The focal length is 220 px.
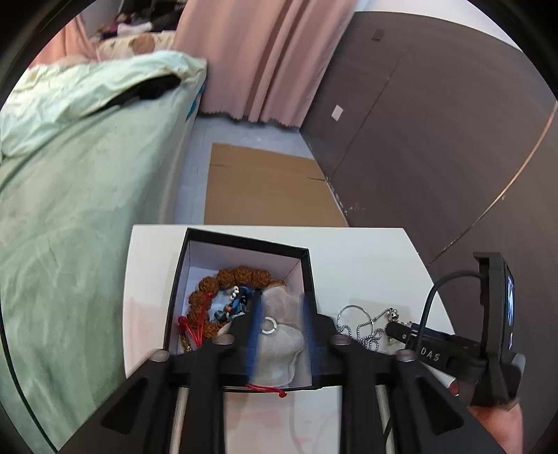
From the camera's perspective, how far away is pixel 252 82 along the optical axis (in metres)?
1.099

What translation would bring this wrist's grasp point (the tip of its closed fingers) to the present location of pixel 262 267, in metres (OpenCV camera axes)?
(-0.016, -0.013, 0.063)

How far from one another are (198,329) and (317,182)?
1157mm

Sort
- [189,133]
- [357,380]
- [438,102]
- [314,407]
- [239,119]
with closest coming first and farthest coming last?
[357,380] < [314,407] < [438,102] < [189,133] < [239,119]

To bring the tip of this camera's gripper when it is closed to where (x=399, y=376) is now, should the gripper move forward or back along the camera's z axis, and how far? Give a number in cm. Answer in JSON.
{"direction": "back", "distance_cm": 8.0}

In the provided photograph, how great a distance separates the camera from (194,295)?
162mm

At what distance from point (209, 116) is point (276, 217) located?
1045mm

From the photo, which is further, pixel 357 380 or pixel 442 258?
pixel 442 258

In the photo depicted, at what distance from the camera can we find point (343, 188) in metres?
1.080

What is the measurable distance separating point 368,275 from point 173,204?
1.932 feet

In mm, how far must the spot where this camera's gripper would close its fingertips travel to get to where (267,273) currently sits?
63

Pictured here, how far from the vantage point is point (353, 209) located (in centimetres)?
100.7

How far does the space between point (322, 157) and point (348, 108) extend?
36.2 centimetres

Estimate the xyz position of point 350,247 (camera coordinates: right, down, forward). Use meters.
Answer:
(0.097, 0.007, 0.289)

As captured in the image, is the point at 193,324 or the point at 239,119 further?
the point at 239,119

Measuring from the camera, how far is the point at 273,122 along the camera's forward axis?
5.076 ft

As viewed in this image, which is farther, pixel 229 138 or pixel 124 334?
pixel 229 138

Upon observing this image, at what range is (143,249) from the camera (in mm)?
186

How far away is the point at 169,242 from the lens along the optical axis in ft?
0.663

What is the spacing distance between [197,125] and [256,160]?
1.740 ft

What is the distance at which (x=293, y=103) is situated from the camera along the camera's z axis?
4.238 feet

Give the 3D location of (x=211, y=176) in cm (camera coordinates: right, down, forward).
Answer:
(-32.4, -30.9, 93.8)

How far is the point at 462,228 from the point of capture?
491 mm

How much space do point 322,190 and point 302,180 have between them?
4.78 inches

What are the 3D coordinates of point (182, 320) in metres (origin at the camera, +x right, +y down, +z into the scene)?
(-0.071, 0.055, 0.136)

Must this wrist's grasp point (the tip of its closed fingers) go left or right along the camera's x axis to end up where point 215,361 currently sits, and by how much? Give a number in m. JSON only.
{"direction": "left", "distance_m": 0.021}

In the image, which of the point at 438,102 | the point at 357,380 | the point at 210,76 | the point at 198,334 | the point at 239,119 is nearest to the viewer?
the point at 357,380
